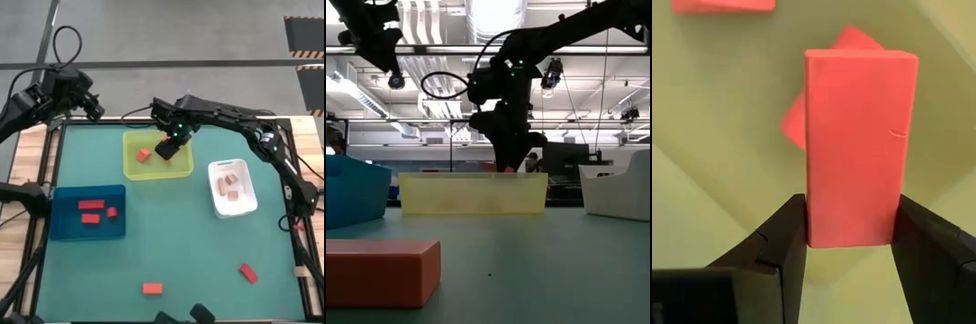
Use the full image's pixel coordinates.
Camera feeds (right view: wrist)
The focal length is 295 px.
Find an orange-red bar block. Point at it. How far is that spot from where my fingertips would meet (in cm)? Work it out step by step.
Where the fingertips would meet: pixel (854, 211), depth ≈ 10.9 cm
Orange-red bar block: pixel (860, 145), depth ≈ 8.5 cm
Ahead = object depth - fingertip depth = 8.5 - 10.9 = -2.4 cm
Right of the fingertips ≈ -0.1 cm
Down from the fingertips ≈ -2.3 cm
Straight-line distance = √(ahead² + right² + down²) = √((-2.4)² + (-0.1)² + (-2.3)²) = 3.3 cm
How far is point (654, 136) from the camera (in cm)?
18.8
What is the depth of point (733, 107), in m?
0.179
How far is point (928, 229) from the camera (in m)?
0.075
